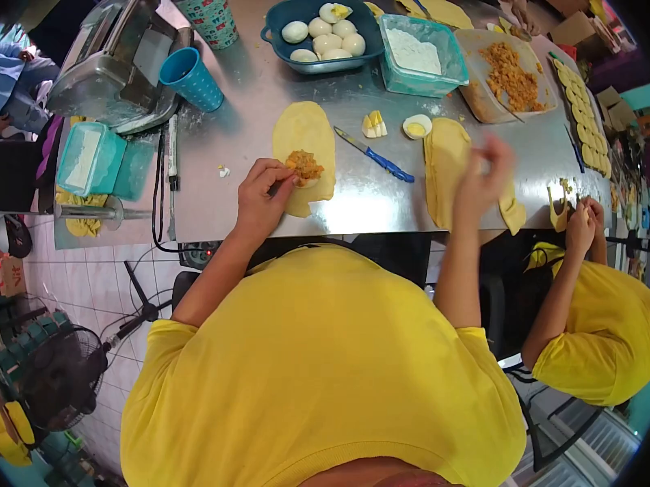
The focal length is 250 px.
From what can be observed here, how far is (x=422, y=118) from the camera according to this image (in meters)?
0.36

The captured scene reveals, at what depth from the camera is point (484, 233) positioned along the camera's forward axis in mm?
500

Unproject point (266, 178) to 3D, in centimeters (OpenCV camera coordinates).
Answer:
(-7.8, -8.7, 31.9)

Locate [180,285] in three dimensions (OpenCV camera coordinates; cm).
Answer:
(-29.2, 8.5, 44.2)

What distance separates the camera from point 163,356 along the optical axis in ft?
0.68

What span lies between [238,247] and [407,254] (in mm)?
370

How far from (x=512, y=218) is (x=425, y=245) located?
0.717 ft

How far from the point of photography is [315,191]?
37.5 cm

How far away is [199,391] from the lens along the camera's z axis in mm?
144

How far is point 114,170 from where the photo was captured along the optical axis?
348 millimetres

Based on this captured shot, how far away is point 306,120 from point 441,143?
0.23 m

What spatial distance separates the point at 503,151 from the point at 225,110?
538 mm

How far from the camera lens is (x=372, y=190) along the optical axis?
1.267 ft

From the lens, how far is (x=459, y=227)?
284 millimetres

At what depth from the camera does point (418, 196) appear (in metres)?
0.39

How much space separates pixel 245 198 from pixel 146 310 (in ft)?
3.50

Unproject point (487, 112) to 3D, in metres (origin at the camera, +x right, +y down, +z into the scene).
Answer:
(0.316, -0.250, 0.354)

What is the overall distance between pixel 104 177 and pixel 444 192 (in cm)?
62.0

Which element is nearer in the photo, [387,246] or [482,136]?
[482,136]
